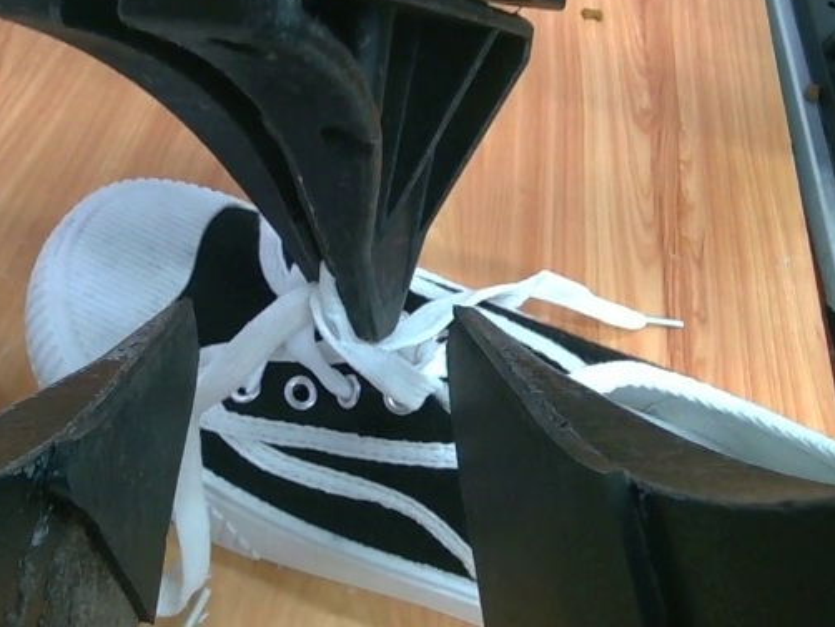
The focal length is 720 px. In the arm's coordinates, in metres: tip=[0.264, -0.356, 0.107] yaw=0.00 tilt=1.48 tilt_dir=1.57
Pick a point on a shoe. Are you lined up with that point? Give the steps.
Shoe: at (320, 486)
Where the gripper would land if it went straight down: (324, 318)
Gap right in the picture ~ 0.005 m
Gap up in the picture ~ -0.020 m
Picture right, in the arm's axes = (cos(yaw), sin(yaw)) = (cos(0.00), sin(0.00)) = (1.000, 0.000)
Picture up, in the arm's axes = (-sin(yaw), cos(yaw)) = (0.000, 1.000)
Move = gap right * picture right + gap up * picture up = 0.005 * (1.000, 0.000) + (-0.020) * (0.000, 1.000) = (0.005, -0.020) m
Target = tip + move = (0.264, -0.356) + (0.005, -0.020) = (0.269, -0.376) m
Distance to move = sqrt(0.005**2 + (-0.020)**2) = 0.021 m
Lined up (within 0.02 m)? 0.021 >= 0.02, so no
